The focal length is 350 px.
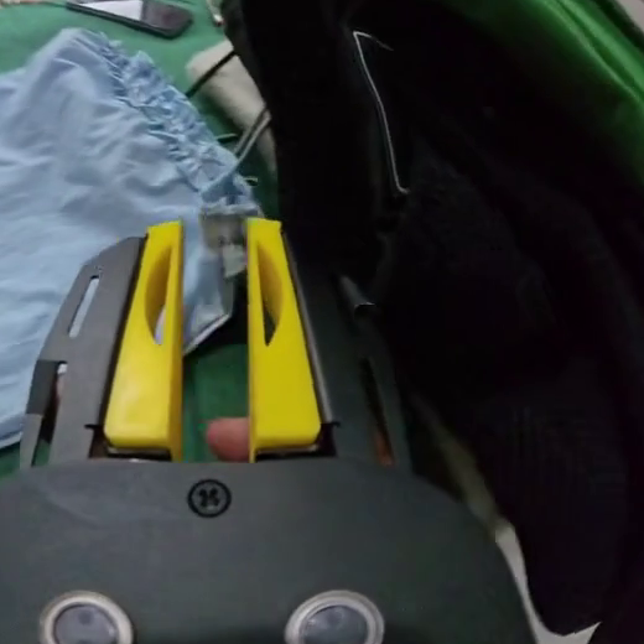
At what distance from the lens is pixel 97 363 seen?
6.6 cm

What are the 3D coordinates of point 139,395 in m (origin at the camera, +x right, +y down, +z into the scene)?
(-0.036, 0.017, 0.065)

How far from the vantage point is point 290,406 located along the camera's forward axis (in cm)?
7.2

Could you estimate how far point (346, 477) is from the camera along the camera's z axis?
5.7cm

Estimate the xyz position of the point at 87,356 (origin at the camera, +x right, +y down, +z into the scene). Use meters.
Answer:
(-0.050, 0.010, 0.066)

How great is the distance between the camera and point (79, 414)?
0.190 feet

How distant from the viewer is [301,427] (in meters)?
0.069

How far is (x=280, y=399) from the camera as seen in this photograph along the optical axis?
7.2 centimetres

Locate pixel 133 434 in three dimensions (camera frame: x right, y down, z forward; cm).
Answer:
(-3.4, 2.3, 6.0)

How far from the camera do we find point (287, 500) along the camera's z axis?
0.053 meters

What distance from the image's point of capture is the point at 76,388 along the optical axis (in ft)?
0.199

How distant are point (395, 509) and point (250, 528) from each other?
2.3 centimetres

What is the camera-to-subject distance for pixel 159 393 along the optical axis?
6.6cm
